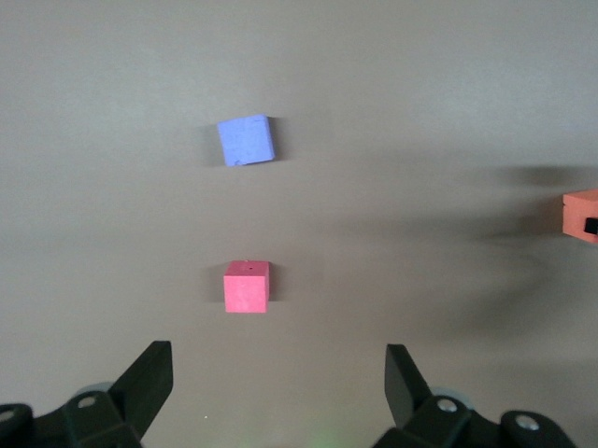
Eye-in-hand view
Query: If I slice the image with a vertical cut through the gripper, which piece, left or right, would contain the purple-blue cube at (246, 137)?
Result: Left.
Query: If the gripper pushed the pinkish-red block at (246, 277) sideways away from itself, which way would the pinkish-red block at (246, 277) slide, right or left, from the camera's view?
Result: Left.
